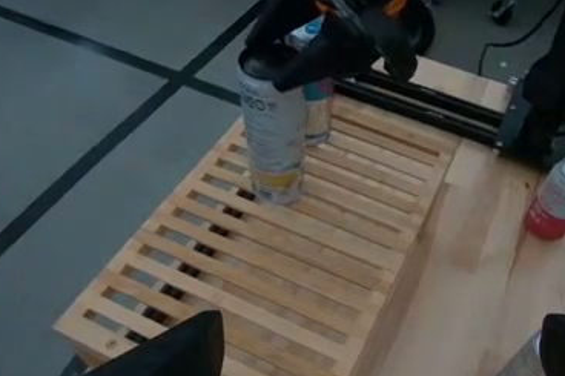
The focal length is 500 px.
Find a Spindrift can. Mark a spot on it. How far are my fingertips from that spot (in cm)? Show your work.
Where the fingertips would meet: at (394, 341), depth ≈ 11.0 cm
Spindrift can: at (272, 106), depth ≈ 43.4 cm
Forward = object depth - fingertip depth = 43.4 - 11.0 = 32.4 cm
Right of the fingertips ≈ -7.7 cm
Down from the fingertips ≈ -14.9 cm
Total distance = √(forward² + right² + down²) = √(32.4² + (-7.7)² + (-14.9)²) = 36.5 cm
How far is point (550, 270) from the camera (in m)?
0.72
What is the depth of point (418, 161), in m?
0.59
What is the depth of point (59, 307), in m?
1.49
